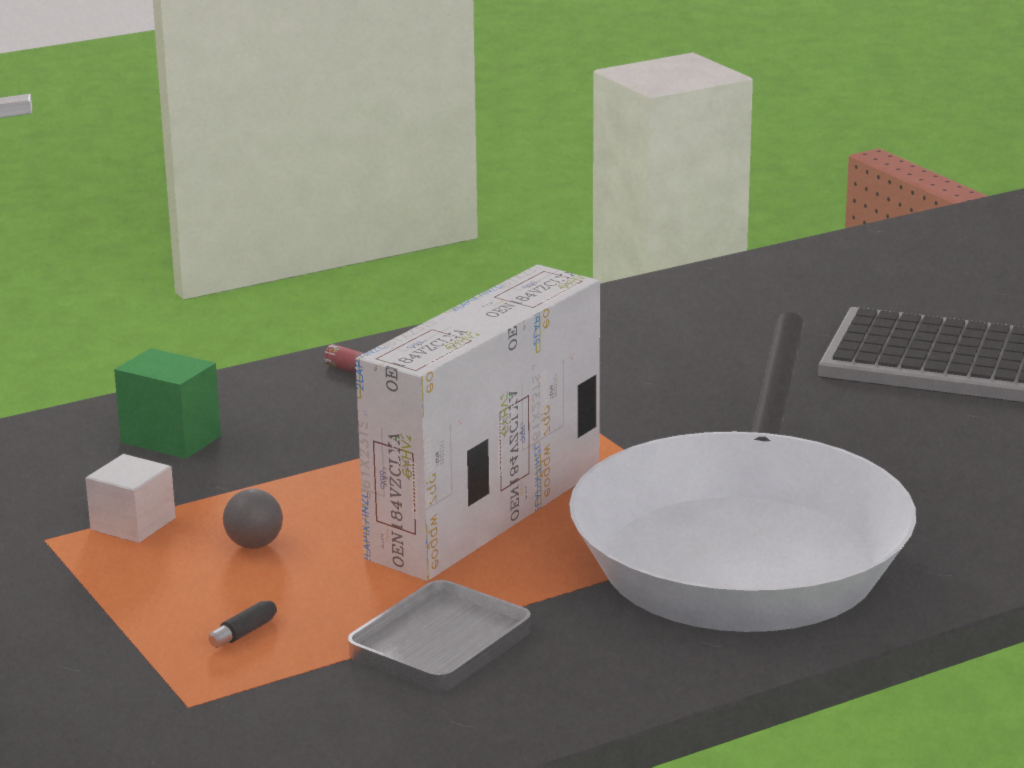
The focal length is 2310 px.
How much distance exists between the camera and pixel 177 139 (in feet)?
14.542

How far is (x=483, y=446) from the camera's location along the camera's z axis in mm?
1627

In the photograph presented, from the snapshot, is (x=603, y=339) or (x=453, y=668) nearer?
(x=453, y=668)

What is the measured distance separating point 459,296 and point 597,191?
0.588 meters

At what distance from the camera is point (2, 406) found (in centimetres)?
412.0

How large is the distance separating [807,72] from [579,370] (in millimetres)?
4356

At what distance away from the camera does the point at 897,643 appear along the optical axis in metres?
1.528

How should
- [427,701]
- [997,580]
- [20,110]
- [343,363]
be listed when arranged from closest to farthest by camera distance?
[20,110] < [427,701] < [997,580] < [343,363]

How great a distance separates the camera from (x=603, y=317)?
2044 mm

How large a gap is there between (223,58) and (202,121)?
128 mm

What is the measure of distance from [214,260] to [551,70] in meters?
1.668

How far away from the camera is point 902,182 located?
3.525 meters

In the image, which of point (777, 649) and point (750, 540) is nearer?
point (777, 649)

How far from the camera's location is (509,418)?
1.646m

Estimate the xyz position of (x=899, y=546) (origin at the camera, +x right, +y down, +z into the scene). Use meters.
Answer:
(0.260, 0.109, 1.555)

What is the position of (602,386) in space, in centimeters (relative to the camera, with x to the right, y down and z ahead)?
(7.5, 0.2, 190.9)

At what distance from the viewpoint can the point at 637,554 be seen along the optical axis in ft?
5.364
